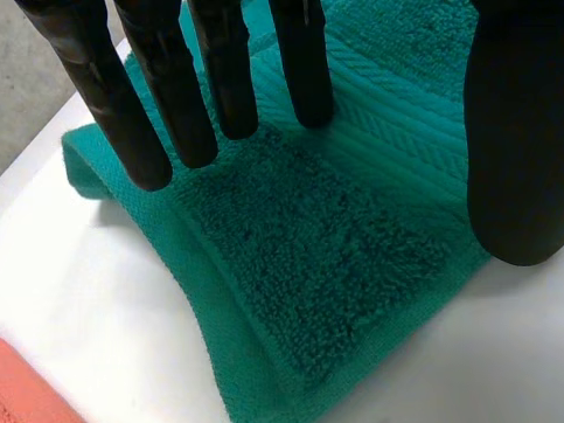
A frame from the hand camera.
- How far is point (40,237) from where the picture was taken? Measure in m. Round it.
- 0.28m
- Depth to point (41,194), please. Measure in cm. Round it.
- 34cm
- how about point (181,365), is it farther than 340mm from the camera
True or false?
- false
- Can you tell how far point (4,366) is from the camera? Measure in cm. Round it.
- 20cm
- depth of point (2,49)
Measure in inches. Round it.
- 23in
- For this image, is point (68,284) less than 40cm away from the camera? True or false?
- true
